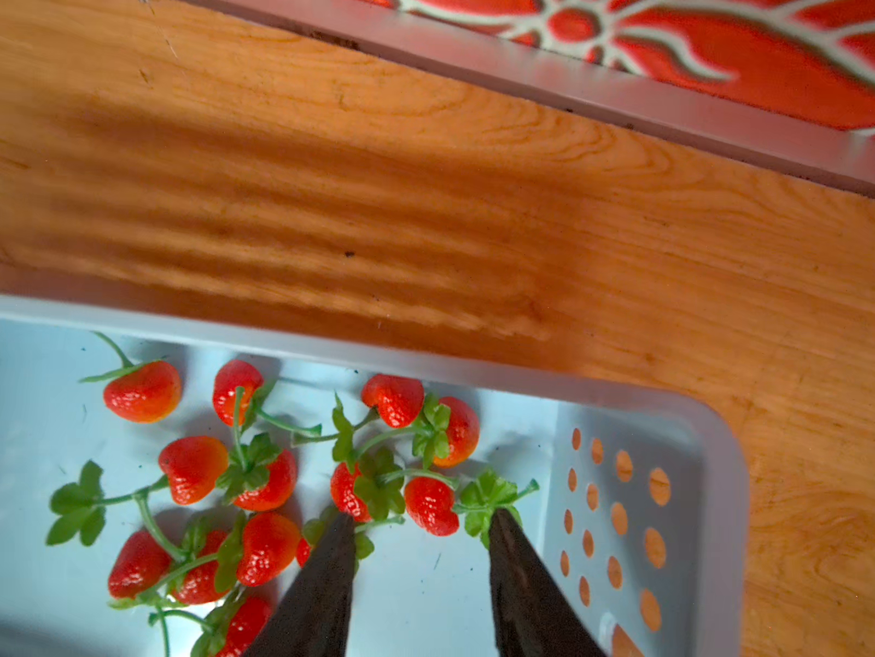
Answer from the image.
To be level with the small red green-capped strawberry located at x=392, y=395, the gripper must still advance 62 millimetres.
To be level with the carried berry located at x=429, y=496, the gripper must still advance 46 millimetres.
I need to move sideways to line up with the carried berry located at x=429, y=496, and the move is 1 millimetre to the right.
